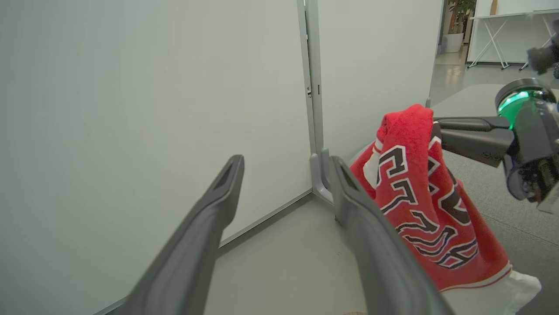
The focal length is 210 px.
Q1. For pixel (76, 165) and pixel (84, 284), whose distance to the camera is larger? Tell me briefly.
A1. Pixel (84, 284) is more distant.

Q2. If you stretched a string from pixel (76, 165) straight to pixel (280, 114), how long would it be? [cm] Tell me briefly.
A2. Straight line: 59.2 cm.

Q3. Estimate the distance that separates pixel (491, 68) and pixel (51, 233). [cm] Tell me briefly.
A3. Estimated: 477.3 cm.

Q4. How much is the distance from pixel (478, 20) to pixel (84, 284)? [cm] Tell me briefly.
A4. They're about 478.2 cm apart.

Q5. Which is nearer to us in this shot, pixel (51, 233) or pixel (491, 68)? Tell me briefly.
A5. Pixel (51, 233) is closer to the camera.

